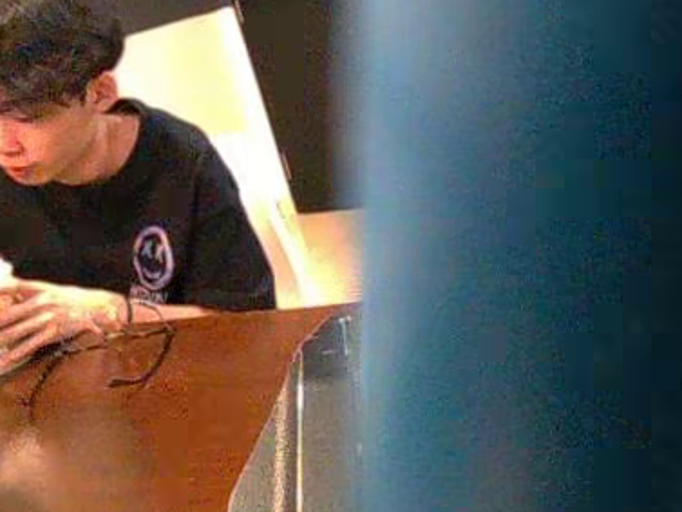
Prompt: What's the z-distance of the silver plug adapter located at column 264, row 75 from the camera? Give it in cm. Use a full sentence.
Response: I can't spot any silver plug adapter.

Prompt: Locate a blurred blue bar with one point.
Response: column 577, row 246

